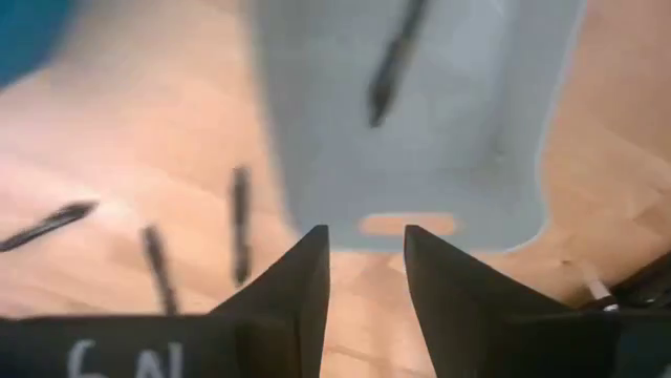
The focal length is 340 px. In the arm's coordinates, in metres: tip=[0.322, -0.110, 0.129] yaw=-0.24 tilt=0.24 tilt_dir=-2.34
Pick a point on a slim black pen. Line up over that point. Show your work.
Slim black pen: at (393, 63)
Going straight down, the gripper lands at: (378, 102)
Offset right in the picture ≈ 0.008 m
Offset up in the picture ≈ 0.025 m
Picture right, in the arm's axes = (cos(yaw), sin(yaw)) = (cos(-0.24), sin(-0.24)) = (0.971, -0.238)
Picture up, in the arm's axes = (-sin(yaw), cos(yaw)) = (0.238, 0.971)
Move = offset right × picture right + offset up × picture up = 0.008 × (0.971, -0.238) + 0.025 × (0.238, 0.971) = (0.014, 0.022) m
New position = tip + move = (0.322, -0.110) + (0.014, 0.022) = (0.336, -0.088) m
Distance to move = √(0.014² + 0.022²) = 0.026 m
Already lined up (within 0.02 m)? 0.026 ≥ 0.02, so no
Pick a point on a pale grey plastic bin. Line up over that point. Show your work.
Pale grey plastic bin: at (461, 126)
Going straight down, the gripper lands at: (378, 102)
Offset right in the picture ≈ 0.058 m
Offset up in the picture ≈ -0.015 m
Picture right, in the arm's axes = (cos(yaw), sin(yaw)) = (cos(-0.24), sin(-0.24)) = (0.971, -0.238)
Picture up, in the arm's axes = (-sin(yaw), cos(yaw)) = (0.238, 0.971)
Move = offset right × picture right + offset up × picture up = 0.058 × (0.971, -0.238) + (-0.015) × (0.238, 0.971) = (0.053, -0.028) m
New position = tip + move = (0.322, -0.110) + (0.053, -0.028) = (0.375, -0.138) m
Distance to move = √(0.053² + (-0.028)²) = 0.060 m
Already lined up (within 0.02 m)? 0.060 ≥ 0.02, so no
